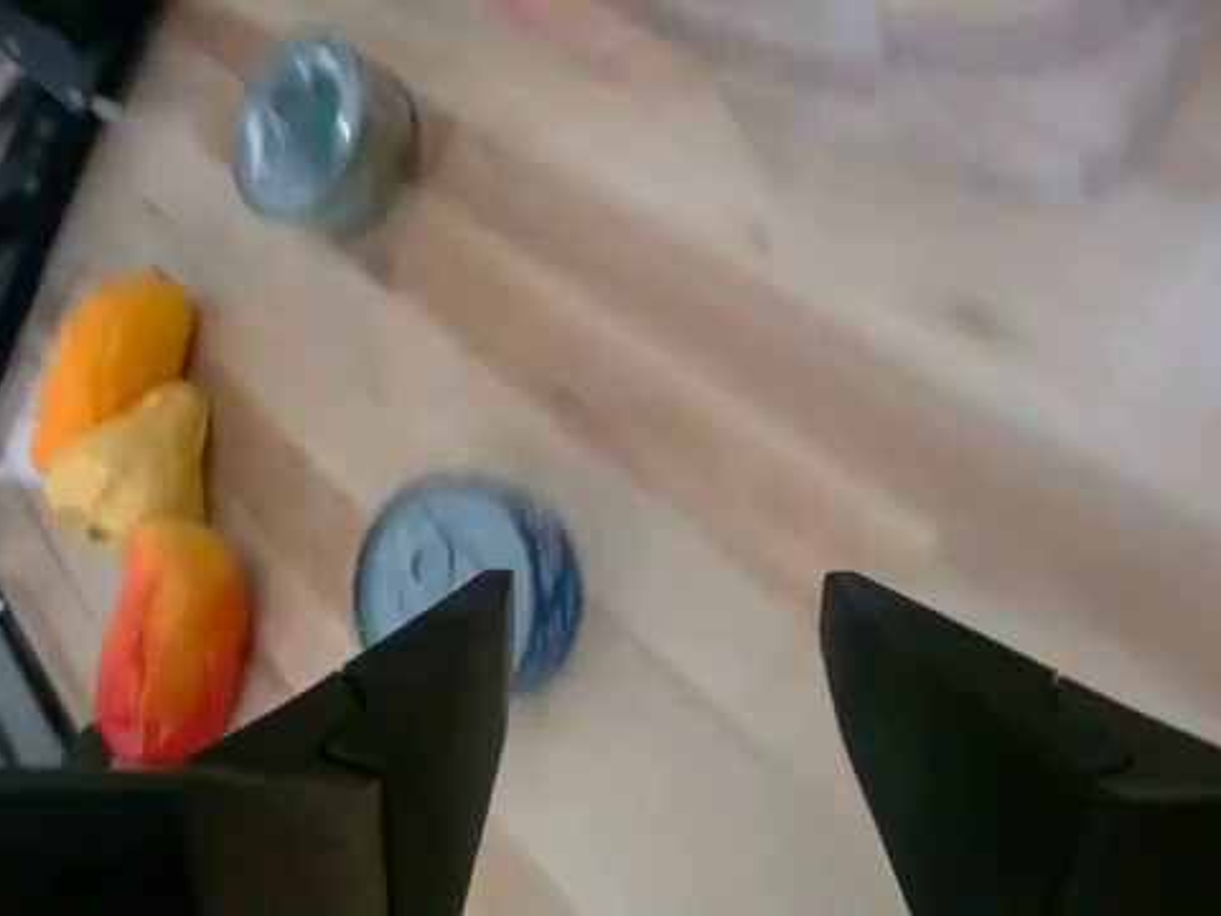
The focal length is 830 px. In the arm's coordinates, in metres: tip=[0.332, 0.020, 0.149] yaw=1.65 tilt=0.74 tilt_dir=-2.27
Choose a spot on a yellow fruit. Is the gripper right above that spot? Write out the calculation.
Yellow fruit: pixel (123, 479)
Where the gripper would land: (926, 588)
Offset right in the picture ~ -0.330 m
Offset up in the picture ~ 0.045 m
Picture right, in the arm's axes = (cos(yaw), sin(yaw)) = (cos(1.65), sin(1.65)) = (-0.079, 0.997)
Picture up, in the arm's axes = (-sin(yaw), cos(yaw)) = (-0.997, -0.079)
Move = offset right * picture right + offset up * picture up = -0.330 * (-0.079, 0.997) + 0.045 * (-0.997, -0.079) = (-0.019, -0.333) m
New position = tip + move = (0.332, 0.020) + (-0.019, -0.333) = (0.313, -0.313) m
Length of the move = sqrt((-0.019)**2 + (-0.333)**2) = 0.334 m
Lined up (within 0.02 m)? 0.334 >= 0.02, so no
